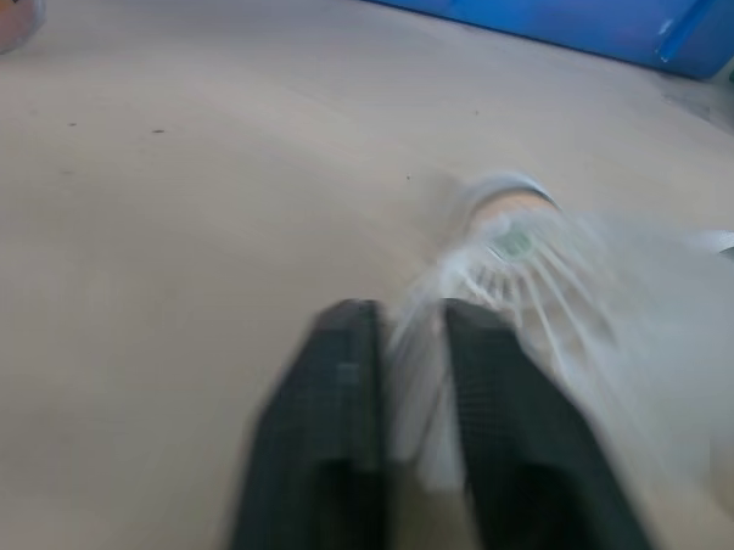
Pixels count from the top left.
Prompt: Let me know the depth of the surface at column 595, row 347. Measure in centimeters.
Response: 11.2

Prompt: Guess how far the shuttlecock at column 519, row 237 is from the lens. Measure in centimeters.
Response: 12.7

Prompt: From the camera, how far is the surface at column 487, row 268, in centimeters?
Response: 12.2

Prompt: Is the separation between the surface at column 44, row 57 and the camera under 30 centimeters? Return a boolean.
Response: true

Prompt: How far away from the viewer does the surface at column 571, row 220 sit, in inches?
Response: 5.4

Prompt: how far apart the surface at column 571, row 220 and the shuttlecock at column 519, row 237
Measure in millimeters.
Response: 22

